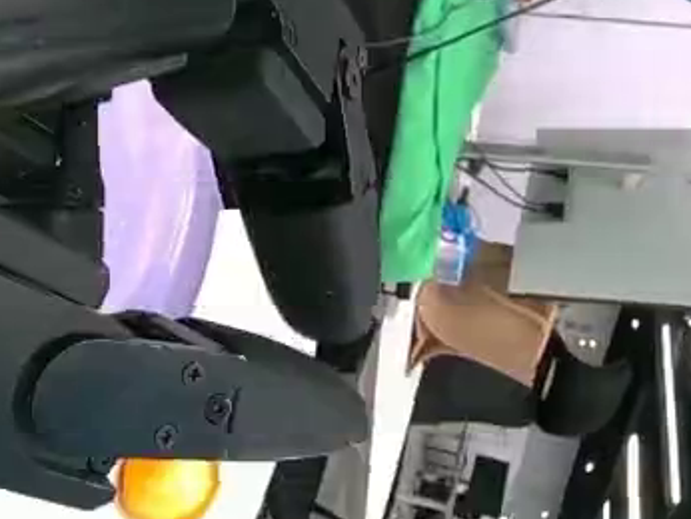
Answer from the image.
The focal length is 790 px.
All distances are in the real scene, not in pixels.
The segment joining the point at x=654, y=366 and the point at x=520, y=464 has a length of 1.18 m.
The point at x=654, y=366 has a depth from the camera of 5.91 m.
The 3D distance between the point at x=570, y=170 and the point at x=510, y=154 comes to 0.12 m.
The distance from the camera to the point at x=520, y=464 is 5.91 m.
Depth-wise, of the point at x=608, y=18 and the point at x=624, y=350, the nearer is the point at x=608, y=18.
From the lens, the point at x=510, y=154 is about 1.59 m away.
The point at x=570, y=170 lies at roughly 1.59 m from the camera.
By my estimate, the point at x=416, y=510 is 5.66 m from the camera.
